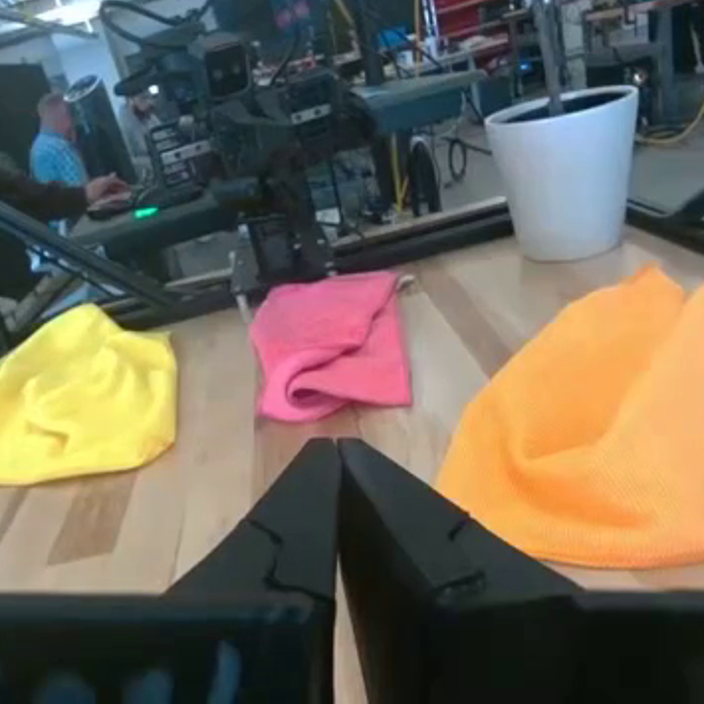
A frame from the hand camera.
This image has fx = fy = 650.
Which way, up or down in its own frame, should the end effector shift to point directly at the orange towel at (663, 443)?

down

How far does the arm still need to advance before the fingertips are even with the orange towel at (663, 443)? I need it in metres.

0.171

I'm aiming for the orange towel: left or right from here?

right

